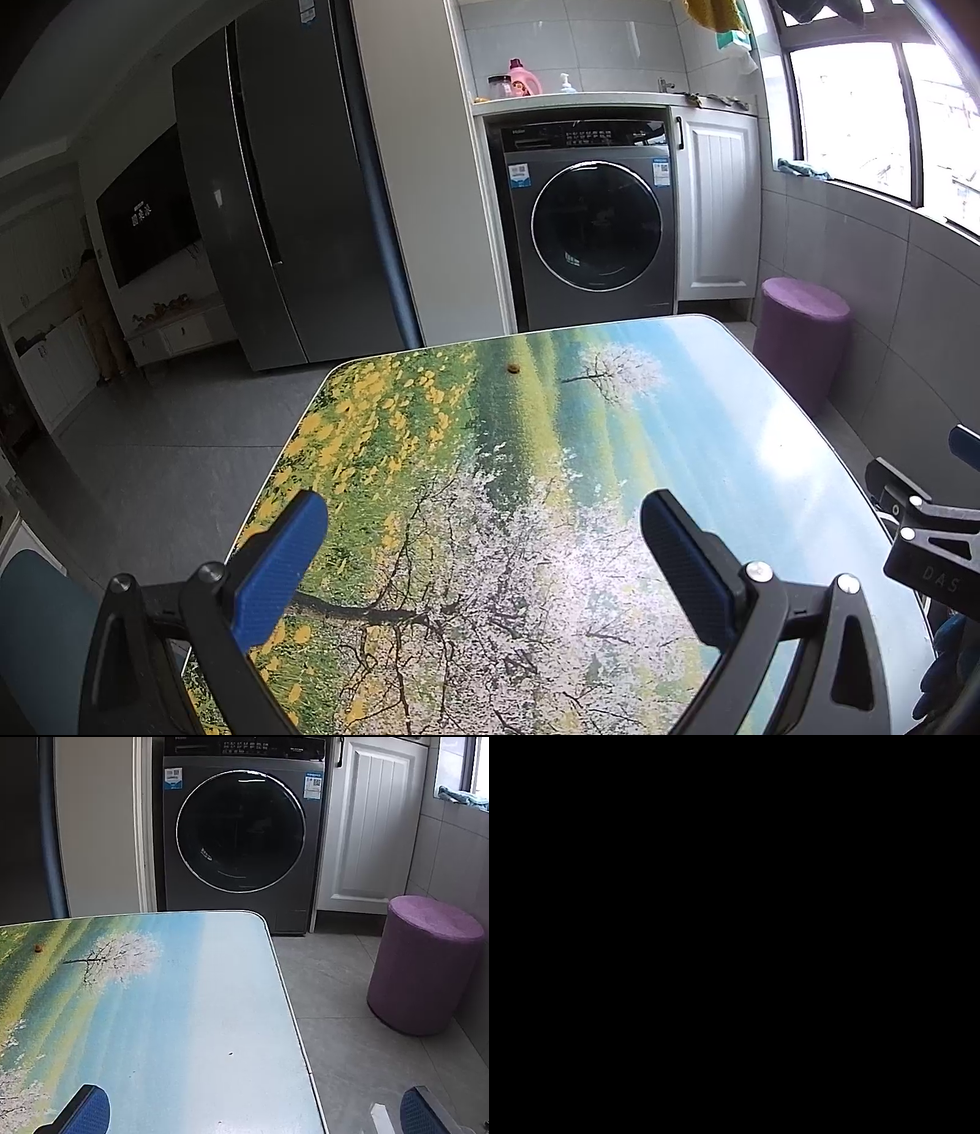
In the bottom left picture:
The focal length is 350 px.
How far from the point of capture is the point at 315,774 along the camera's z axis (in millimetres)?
1189

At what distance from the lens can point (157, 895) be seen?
1479 millimetres

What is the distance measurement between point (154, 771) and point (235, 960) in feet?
3.58

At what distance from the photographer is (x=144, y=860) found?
1.33m

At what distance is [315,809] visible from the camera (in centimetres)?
124.8

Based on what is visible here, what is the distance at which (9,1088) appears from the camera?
0.21 meters

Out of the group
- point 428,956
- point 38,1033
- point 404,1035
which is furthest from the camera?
point 404,1035

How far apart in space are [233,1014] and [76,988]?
171 millimetres

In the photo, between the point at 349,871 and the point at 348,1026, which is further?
the point at 349,871

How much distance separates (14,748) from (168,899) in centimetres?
95.1

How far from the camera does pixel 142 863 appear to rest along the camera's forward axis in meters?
1.28

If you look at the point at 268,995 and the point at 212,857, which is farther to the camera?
the point at 212,857

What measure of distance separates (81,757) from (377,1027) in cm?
135.7

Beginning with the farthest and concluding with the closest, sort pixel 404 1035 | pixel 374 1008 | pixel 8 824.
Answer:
pixel 8 824 → pixel 374 1008 → pixel 404 1035

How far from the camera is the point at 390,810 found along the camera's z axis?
4.193 ft

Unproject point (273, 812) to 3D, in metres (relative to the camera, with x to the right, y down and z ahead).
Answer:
(0.101, -0.460, 1.244)

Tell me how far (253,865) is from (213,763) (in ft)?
1.40

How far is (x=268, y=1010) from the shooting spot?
31.7cm

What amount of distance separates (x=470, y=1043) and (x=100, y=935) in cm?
107.2

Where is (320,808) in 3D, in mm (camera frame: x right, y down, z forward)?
(279, -489, 1248)

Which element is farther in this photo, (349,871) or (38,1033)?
(349,871)

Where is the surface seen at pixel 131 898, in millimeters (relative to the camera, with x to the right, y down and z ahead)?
(-435, -153, 1311)

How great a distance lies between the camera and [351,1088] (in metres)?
0.77
